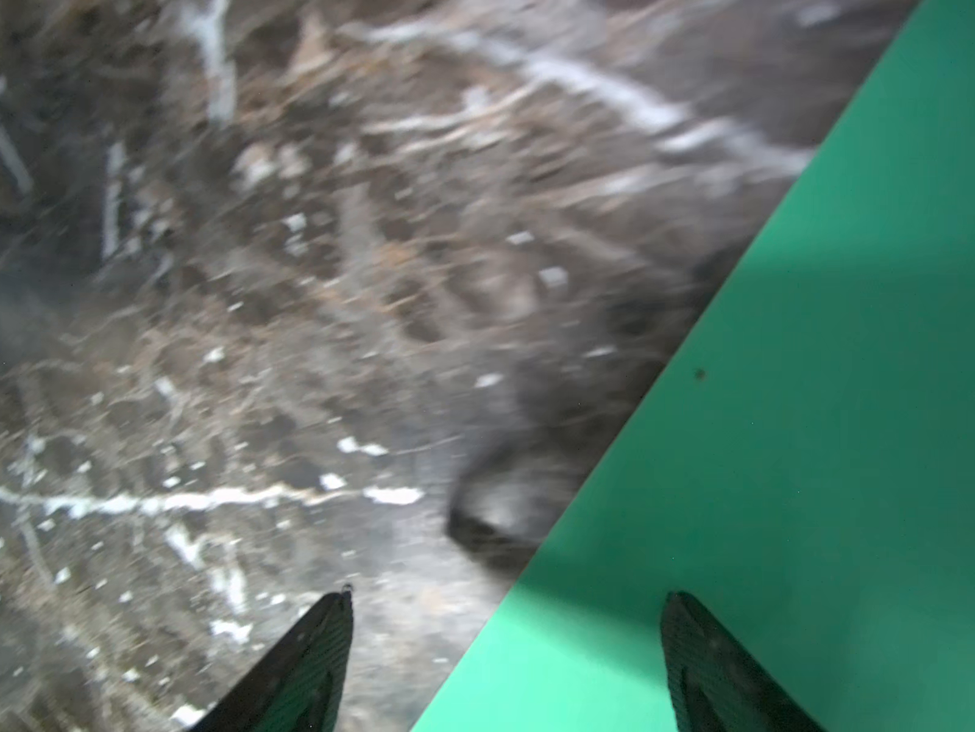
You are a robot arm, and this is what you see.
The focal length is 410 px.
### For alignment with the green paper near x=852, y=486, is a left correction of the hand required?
No

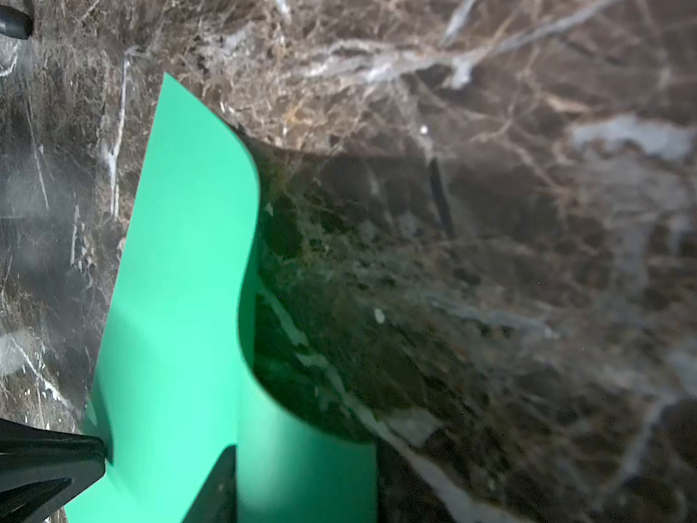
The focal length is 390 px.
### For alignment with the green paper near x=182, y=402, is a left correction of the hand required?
Yes

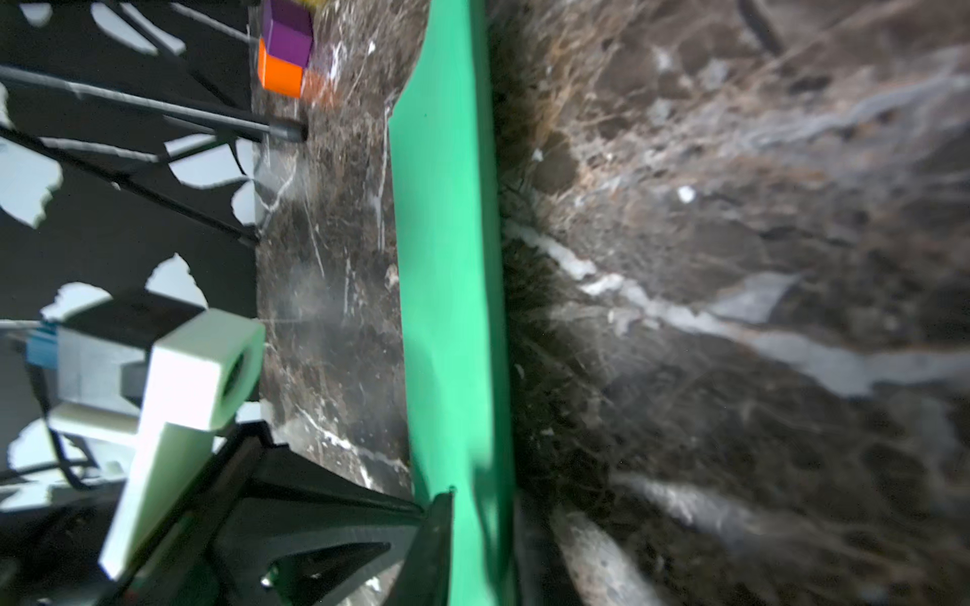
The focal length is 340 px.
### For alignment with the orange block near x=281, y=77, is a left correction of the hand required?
Yes

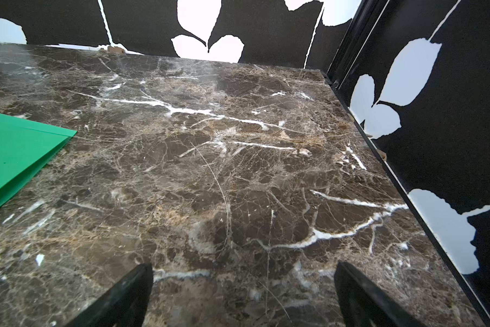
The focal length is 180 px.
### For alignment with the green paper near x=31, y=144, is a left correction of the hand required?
Yes

